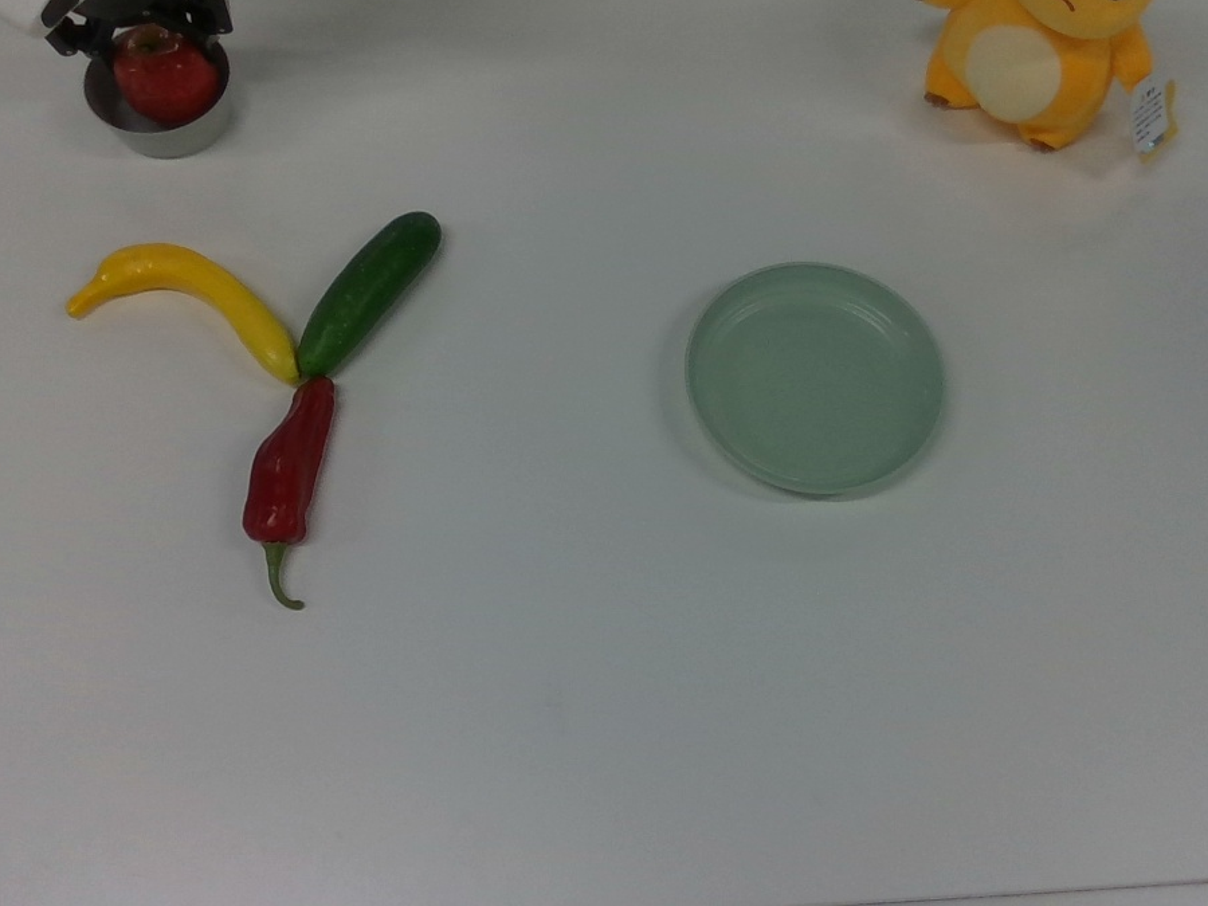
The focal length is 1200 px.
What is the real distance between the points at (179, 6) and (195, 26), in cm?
1.8
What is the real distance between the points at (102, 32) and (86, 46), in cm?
3.2
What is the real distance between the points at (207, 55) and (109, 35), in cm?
8.4
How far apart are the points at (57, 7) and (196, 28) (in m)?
0.160
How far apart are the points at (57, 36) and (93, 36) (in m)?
0.026
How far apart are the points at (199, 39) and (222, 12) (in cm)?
4.1
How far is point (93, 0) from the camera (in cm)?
83.4
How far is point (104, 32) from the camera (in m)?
0.906
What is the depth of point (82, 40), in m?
0.929
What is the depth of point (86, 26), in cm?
93.2
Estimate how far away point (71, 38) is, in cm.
92.1
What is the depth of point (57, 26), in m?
0.896
